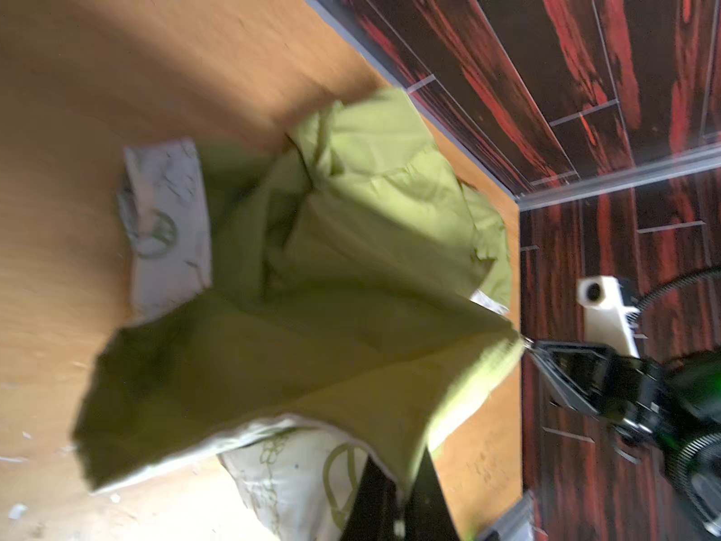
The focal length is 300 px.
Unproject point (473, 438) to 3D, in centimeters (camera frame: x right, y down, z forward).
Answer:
(21.9, 30.2, 55.5)

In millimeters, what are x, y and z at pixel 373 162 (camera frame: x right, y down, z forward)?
(18, -116, 352)

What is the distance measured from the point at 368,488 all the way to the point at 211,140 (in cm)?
31.0

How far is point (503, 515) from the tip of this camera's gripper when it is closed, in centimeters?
72.8

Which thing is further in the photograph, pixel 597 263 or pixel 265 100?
pixel 597 263

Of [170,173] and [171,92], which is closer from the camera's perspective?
[170,173]

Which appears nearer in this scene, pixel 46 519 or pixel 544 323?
pixel 46 519

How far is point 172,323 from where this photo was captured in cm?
22.1

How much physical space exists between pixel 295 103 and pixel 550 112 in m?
0.461

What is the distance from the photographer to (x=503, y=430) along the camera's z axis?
64.0 cm

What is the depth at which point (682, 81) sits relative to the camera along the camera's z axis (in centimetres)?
42.1

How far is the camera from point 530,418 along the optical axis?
739 mm

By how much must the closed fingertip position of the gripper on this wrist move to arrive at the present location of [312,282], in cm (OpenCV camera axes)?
(-5.0, -4.3, 17.4)

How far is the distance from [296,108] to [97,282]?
24.8cm

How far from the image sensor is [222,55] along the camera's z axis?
12.43 inches

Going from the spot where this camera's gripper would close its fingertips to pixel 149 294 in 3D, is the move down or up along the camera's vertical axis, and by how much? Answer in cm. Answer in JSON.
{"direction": "up", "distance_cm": 3.8}

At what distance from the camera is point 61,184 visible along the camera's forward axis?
0.774ft

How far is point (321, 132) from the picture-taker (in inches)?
12.64

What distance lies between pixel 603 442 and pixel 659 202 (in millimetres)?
528

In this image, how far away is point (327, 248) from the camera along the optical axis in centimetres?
27.5

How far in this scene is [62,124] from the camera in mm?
240

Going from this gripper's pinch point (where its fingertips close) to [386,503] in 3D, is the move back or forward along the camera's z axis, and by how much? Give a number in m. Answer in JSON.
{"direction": "back", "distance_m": 0.025}

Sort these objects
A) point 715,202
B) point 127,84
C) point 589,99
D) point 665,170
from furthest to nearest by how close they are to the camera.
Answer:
point 665,170 → point 715,202 → point 589,99 → point 127,84

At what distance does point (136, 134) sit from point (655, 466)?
95.8cm

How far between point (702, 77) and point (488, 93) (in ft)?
1.043

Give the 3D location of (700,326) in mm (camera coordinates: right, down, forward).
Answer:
(690, 106, 531)

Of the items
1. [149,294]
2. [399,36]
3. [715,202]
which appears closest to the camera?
[149,294]
